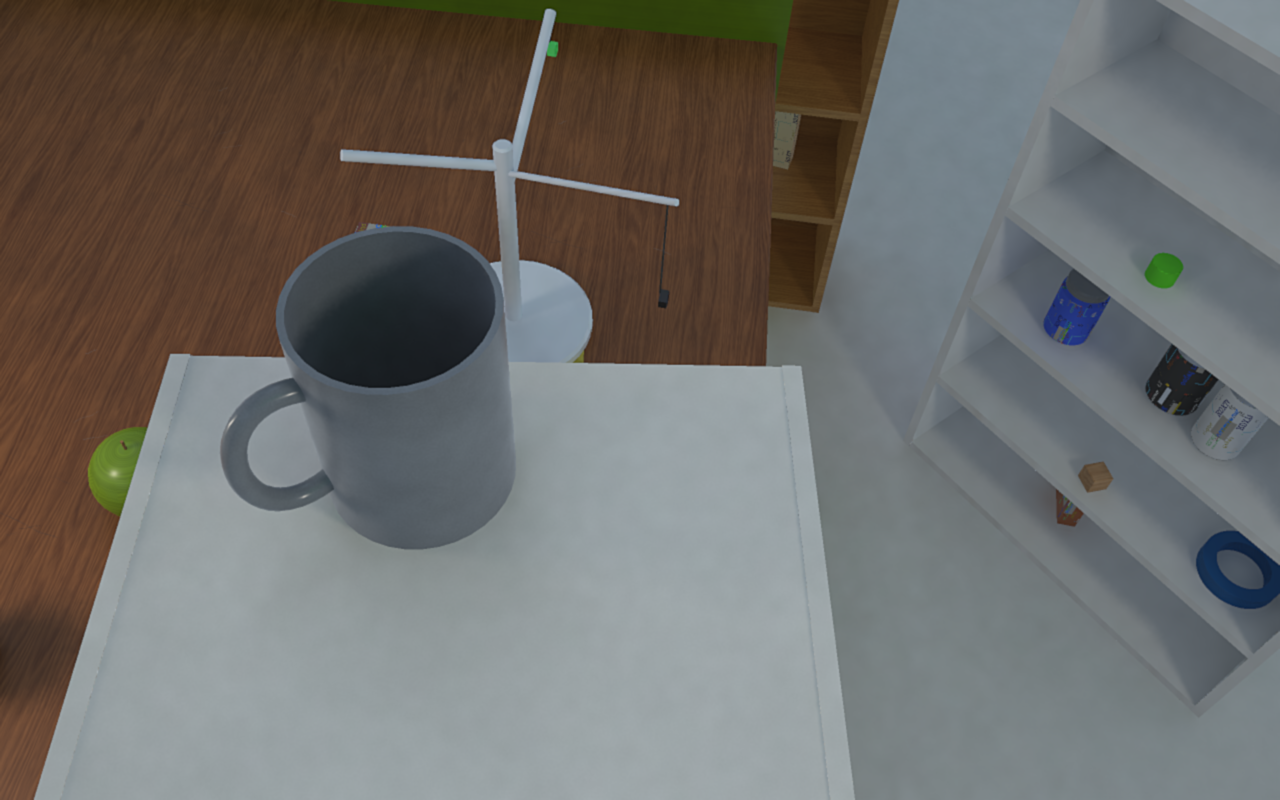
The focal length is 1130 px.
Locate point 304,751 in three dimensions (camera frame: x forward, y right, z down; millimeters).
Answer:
(436, -129, 135)

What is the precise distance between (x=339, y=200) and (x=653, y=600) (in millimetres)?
838

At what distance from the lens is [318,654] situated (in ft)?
1.508

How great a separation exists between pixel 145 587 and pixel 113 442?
1.635ft

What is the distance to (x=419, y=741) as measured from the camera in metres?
0.440

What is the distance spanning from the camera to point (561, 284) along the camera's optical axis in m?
1.118

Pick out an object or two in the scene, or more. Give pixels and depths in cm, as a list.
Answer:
- mug (394, 438): 42.4 cm

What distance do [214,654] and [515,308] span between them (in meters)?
0.646

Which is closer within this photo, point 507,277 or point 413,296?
point 413,296

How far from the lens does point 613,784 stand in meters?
0.433

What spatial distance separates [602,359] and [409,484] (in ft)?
2.098

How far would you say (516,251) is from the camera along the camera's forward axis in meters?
1.016

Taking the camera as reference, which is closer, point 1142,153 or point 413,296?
point 413,296

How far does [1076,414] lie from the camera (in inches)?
70.43

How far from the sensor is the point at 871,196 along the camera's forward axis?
236.5 cm

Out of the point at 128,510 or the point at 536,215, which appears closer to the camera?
the point at 128,510

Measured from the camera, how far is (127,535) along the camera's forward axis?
0.488m

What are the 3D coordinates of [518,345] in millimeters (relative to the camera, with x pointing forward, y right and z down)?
(1069, -115, -51)
